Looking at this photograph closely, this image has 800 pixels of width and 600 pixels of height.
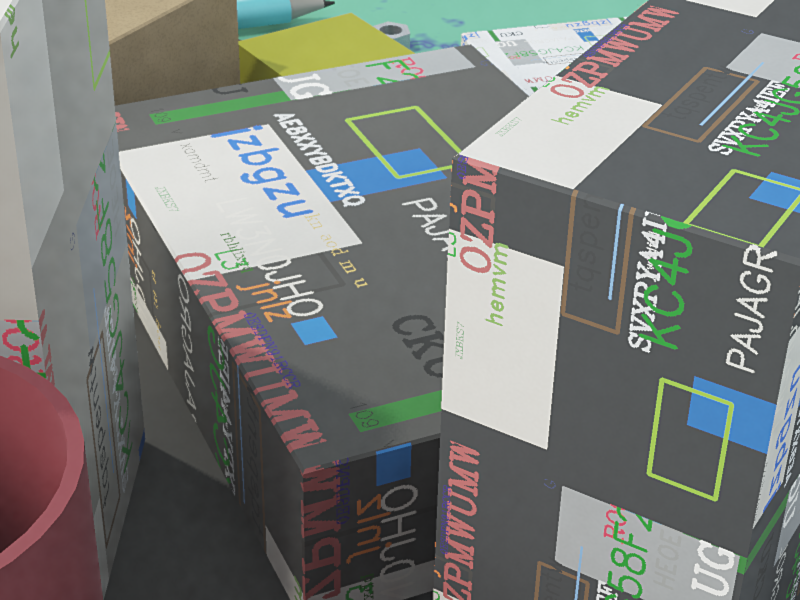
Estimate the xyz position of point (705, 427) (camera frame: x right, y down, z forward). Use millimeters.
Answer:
(51, 21, 261)

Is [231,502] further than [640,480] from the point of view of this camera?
Yes

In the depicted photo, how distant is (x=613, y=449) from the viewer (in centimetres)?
27.5

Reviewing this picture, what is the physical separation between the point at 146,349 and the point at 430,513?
0.144 metres

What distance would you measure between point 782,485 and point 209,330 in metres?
0.198

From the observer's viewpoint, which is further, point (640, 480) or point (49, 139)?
point (49, 139)

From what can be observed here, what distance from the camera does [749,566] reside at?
27.4cm

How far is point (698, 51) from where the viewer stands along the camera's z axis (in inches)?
11.74

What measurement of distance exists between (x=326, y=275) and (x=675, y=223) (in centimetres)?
21.1

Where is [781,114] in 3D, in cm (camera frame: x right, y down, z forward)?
(6.7, -3.3, 27.7)

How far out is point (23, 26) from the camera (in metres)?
0.312

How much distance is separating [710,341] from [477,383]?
4.9cm

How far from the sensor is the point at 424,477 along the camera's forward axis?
393mm

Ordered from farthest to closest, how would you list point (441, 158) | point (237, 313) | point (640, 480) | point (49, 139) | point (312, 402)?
point (441, 158), point (237, 313), point (312, 402), point (49, 139), point (640, 480)

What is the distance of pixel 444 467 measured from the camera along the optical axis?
0.300 metres

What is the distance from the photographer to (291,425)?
0.390m

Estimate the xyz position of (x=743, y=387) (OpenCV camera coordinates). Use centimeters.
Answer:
(5.6, 1.4, 25.3)

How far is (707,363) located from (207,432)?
23.5 cm

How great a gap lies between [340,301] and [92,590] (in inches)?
6.14

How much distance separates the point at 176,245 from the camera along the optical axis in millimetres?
458

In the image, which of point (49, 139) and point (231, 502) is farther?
point (231, 502)

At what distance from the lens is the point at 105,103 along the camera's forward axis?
1.292ft

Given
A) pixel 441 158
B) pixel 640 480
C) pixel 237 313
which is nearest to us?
pixel 640 480
